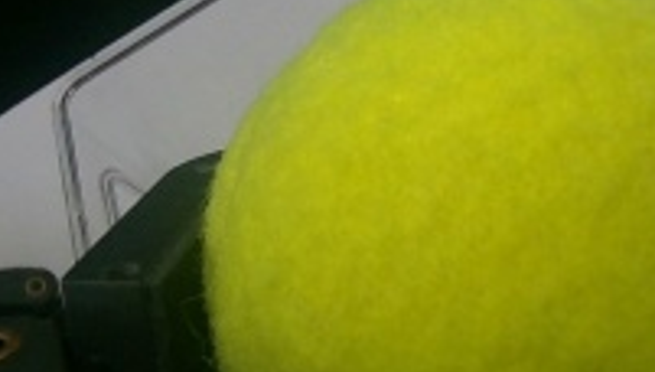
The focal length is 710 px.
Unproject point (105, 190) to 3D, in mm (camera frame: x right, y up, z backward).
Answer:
(-63, -2, -220)

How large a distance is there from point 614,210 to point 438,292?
0.016m

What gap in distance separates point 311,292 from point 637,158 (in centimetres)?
3.0

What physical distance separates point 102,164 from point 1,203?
0.143 m

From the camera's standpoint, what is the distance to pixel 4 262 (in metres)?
0.327

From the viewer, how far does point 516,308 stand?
0.054 metres

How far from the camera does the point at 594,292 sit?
5.4 cm

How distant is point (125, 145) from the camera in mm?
246

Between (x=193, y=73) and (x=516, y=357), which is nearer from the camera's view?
(x=516, y=357)

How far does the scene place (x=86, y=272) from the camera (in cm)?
7.6

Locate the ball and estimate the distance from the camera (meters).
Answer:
[526,272], 0.054 meters

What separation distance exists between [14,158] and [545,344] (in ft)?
1.134

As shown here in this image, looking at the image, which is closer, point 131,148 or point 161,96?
point 131,148

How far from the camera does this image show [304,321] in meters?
0.062

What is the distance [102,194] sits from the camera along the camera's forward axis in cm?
21.7

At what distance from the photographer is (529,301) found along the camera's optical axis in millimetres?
54

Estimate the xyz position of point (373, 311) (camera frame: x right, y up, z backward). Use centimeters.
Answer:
(0.4, -1.0, -5.8)

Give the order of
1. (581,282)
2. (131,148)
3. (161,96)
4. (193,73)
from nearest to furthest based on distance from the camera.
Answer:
(581,282)
(131,148)
(161,96)
(193,73)
